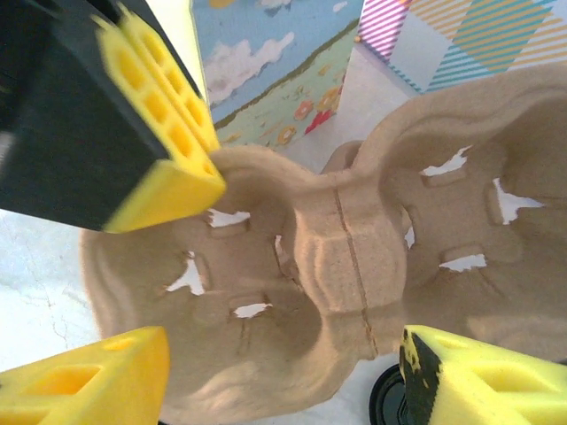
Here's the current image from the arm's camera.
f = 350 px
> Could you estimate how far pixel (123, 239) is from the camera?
14.1 centimetres.
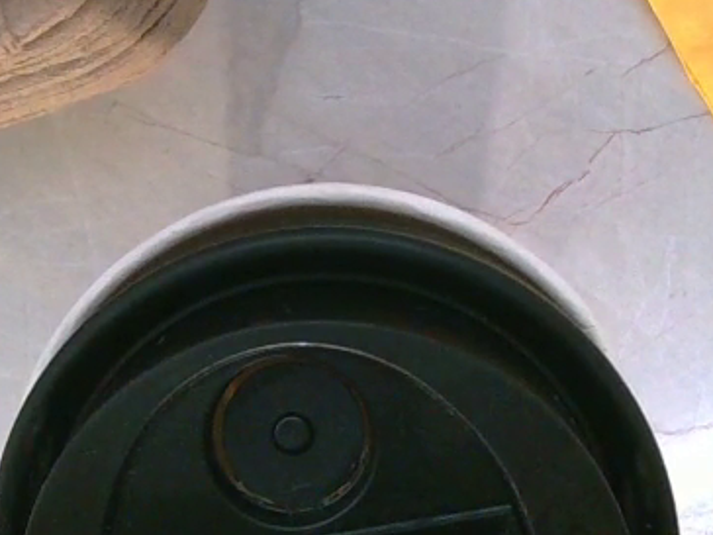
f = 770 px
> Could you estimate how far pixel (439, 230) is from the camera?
10.2 centimetres.
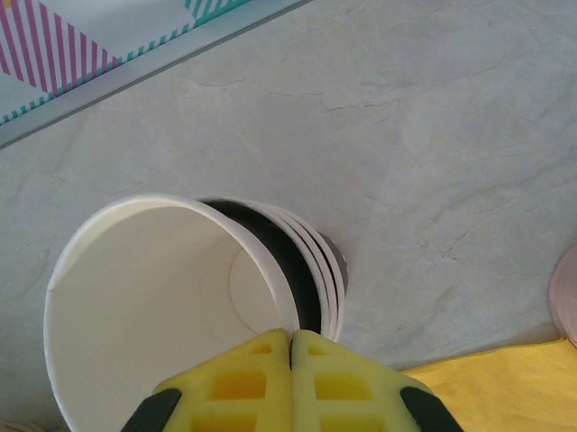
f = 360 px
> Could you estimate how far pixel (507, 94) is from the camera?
24.1 centimetres.
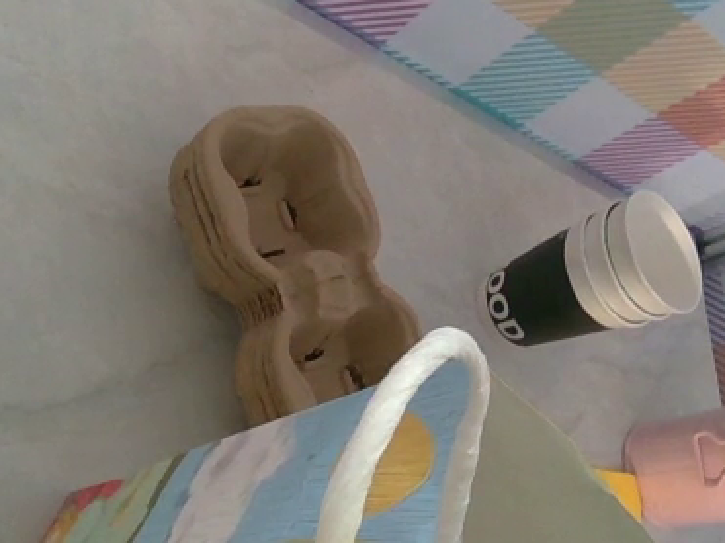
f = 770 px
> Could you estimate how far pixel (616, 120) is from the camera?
76.1 centimetres.
